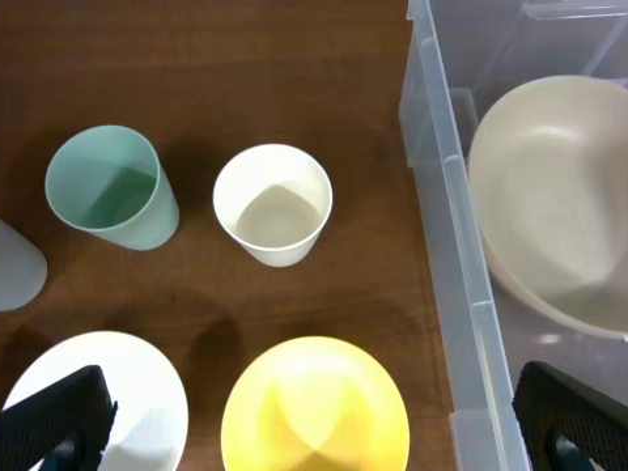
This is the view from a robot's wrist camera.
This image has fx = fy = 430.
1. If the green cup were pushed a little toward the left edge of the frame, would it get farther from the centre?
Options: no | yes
yes
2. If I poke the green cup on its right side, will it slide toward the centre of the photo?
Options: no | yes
no
